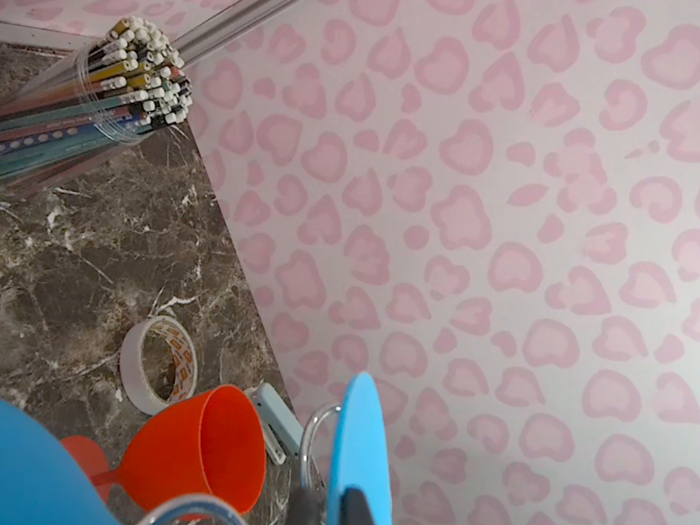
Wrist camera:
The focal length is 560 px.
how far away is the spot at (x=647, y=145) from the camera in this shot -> about 712 millimeters
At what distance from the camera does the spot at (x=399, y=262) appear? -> about 837 millimeters
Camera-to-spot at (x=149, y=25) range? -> about 435 millimeters
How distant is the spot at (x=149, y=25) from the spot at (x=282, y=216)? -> about 451 millimeters
